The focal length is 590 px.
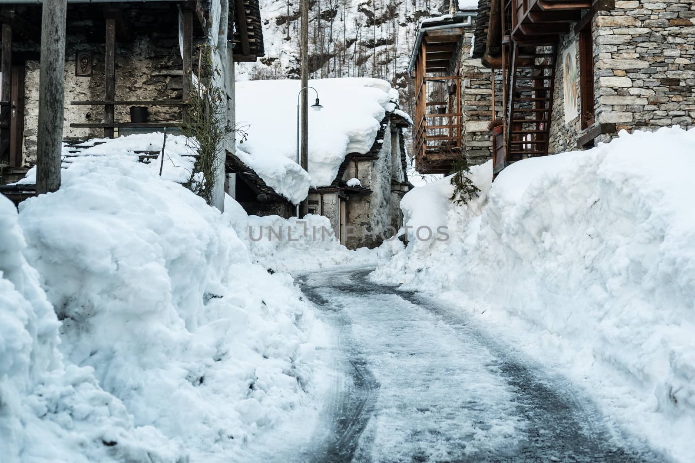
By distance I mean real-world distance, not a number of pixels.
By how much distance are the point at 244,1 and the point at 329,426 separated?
44.2 ft

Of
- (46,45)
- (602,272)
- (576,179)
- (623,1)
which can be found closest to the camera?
(46,45)

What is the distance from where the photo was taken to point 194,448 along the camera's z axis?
334 centimetres

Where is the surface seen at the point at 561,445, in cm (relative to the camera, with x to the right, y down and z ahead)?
(132, 132, 361)

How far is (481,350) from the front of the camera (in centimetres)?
600

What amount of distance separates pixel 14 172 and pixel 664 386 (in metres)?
11.1

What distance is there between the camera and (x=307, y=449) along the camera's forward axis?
3.62 m

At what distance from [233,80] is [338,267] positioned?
593cm

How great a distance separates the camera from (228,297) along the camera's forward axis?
5238 millimetres

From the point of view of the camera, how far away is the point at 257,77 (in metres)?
43.8

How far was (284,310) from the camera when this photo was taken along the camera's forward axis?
20.9ft

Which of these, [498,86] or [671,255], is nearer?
[671,255]

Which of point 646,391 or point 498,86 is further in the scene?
point 498,86

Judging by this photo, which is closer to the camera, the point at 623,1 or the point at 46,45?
the point at 46,45

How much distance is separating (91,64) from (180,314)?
31.6ft

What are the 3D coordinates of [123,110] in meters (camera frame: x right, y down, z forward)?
(-4.65, -2.51, 12.19)

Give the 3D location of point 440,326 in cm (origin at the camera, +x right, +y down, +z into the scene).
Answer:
(115, 118, 723)

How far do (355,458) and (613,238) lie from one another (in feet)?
12.1

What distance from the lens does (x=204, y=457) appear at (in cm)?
330

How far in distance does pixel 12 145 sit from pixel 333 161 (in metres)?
11.8

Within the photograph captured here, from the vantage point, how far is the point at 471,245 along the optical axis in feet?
34.5

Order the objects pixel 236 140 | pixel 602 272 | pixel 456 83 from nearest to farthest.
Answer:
pixel 602 272 → pixel 236 140 → pixel 456 83

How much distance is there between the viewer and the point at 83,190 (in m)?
4.16
